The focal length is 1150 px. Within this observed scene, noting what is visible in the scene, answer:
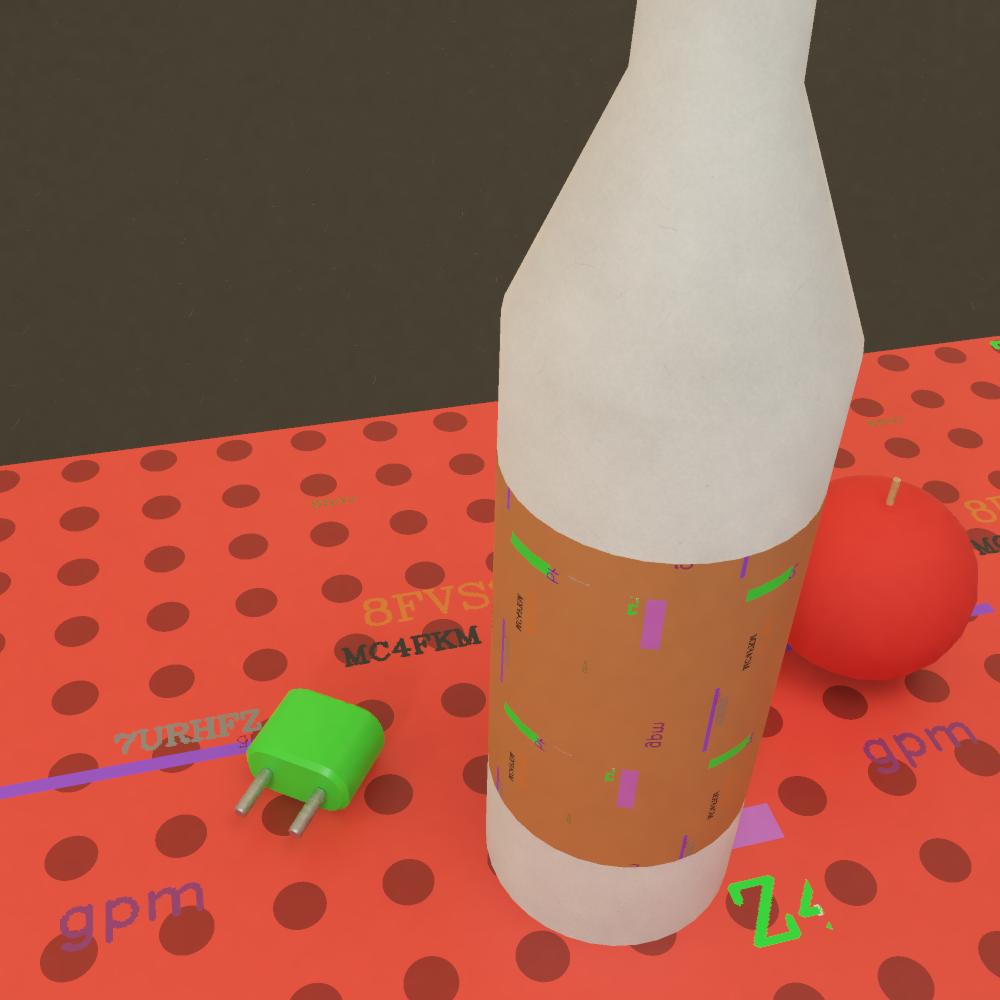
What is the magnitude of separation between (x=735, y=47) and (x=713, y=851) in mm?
215

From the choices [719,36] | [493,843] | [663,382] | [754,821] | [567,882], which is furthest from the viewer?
[754,821]

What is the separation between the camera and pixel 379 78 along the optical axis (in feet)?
11.25

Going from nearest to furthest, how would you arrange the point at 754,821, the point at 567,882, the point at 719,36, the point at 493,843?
the point at 719,36 < the point at 567,882 < the point at 493,843 < the point at 754,821

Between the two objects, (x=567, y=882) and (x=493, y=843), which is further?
(x=493, y=843)

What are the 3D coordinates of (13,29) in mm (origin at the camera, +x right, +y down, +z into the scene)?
(-1558, -1506, 3686)

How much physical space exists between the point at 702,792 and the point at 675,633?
0.207ft

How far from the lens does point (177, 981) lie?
1.054 feet

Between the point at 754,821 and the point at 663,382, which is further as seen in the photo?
the point at 754,821

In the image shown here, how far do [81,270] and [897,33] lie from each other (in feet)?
9.35

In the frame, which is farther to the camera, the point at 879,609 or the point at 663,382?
the point at 879,609

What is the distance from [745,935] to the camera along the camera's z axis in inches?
13.23

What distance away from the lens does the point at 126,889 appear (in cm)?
34.3

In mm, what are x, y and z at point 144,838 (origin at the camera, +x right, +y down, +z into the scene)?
(-110, 105, 356)

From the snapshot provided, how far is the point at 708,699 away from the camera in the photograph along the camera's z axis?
26.7 centimetres

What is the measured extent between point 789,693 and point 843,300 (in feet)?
0.71

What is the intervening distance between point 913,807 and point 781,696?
0.188 feet

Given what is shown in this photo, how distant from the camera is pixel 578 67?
3.54m

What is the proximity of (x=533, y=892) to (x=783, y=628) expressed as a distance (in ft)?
0.38

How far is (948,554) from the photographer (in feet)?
1.24

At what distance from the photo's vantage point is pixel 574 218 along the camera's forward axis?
0.22 meters

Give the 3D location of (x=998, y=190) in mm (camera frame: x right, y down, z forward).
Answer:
(1267, -787, 2926)

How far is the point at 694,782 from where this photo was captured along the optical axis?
28.7 centimetres
